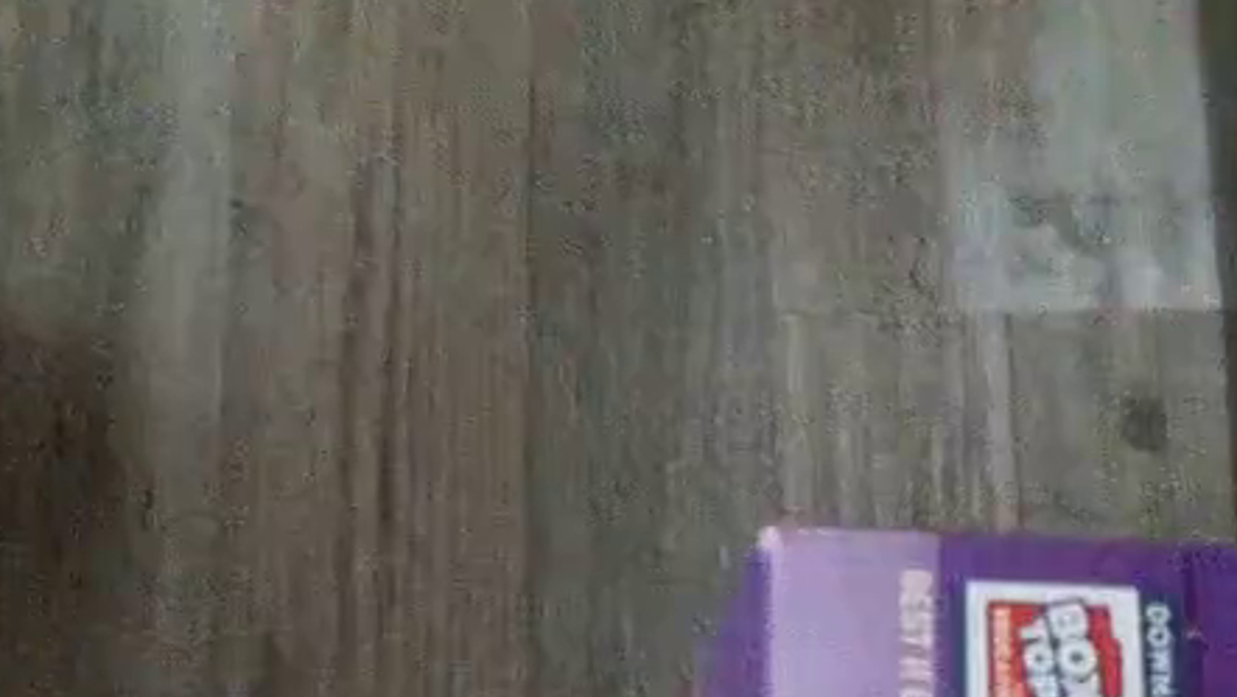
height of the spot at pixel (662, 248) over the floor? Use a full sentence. The spot at pixel (662, 248) is 0.0 cm above the floor.
